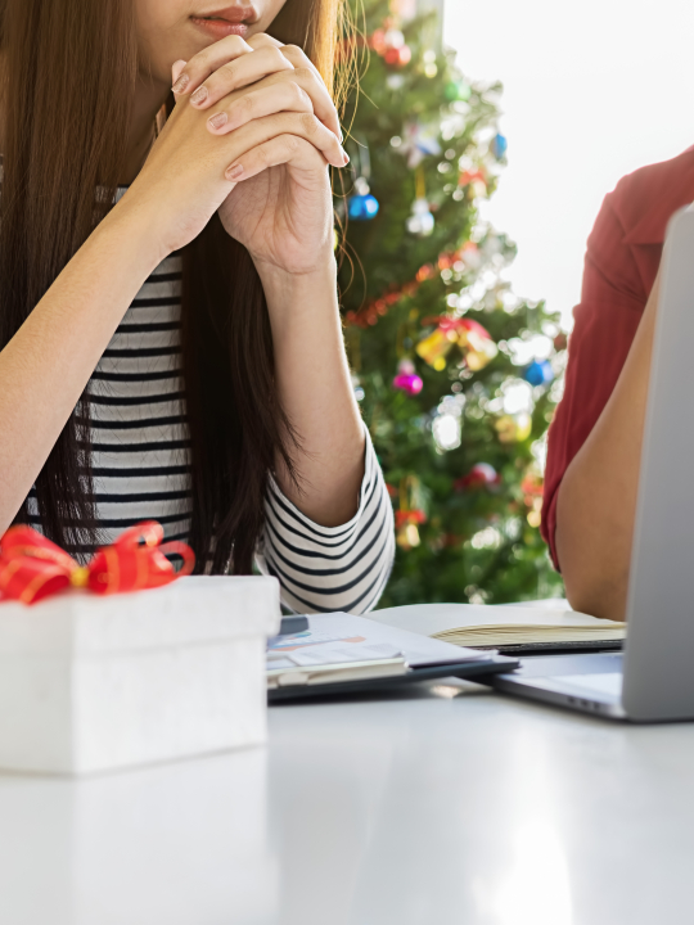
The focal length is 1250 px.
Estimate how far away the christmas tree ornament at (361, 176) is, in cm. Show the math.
Endpoints: (362, 143), (362, 220)
Physical size ≈ 16.7 cm
Size in the image = 220 − 143 = 77 px
Distance = focal length × physical size / size in the image = 1250 × 16.7 / 77 = 271.1 cm
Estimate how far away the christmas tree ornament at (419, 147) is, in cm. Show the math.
Endpoints: (413, 121), (413, 168)
Physical size ≈ 10.5 cm
Size in the image = 168 − 121 = 47 px
Distance = focal length × physical size / size in the image = 1250 × 10.5 / 47 = 279.3 cm
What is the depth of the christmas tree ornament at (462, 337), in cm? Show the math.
Endpoints: (416, 348), (497, 348)
Physical size ≈ 18.3 cm
Size in the image = 497 − 416 = 81 px
Distance = focal length × physical size / size in the image = 1250 × 18.3 / 81 = 282.4 cm
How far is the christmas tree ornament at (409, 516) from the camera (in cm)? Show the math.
Endpoints: (406, 475), (416, 546)
Physical size ≈ 16.1 cm
Size in the image = √((416 − 406)² + (546 − 475)²) = 72 px
Distance = focal length × physical size / size in the image = 1250 × 16.1 / 72 = 279.5 cm
